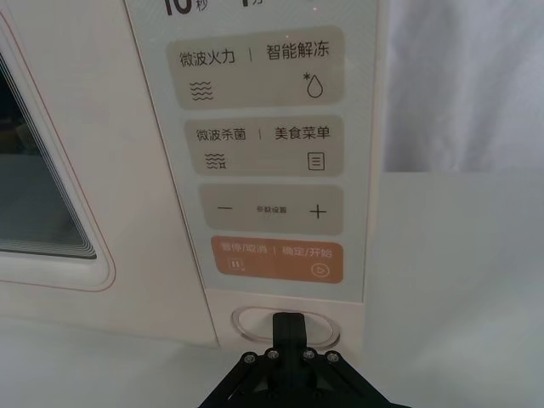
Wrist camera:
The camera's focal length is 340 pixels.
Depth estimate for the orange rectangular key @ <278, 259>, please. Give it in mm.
149mm.
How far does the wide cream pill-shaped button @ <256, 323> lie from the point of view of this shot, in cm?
17.7cm.
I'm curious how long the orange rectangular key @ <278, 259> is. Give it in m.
0.059m.
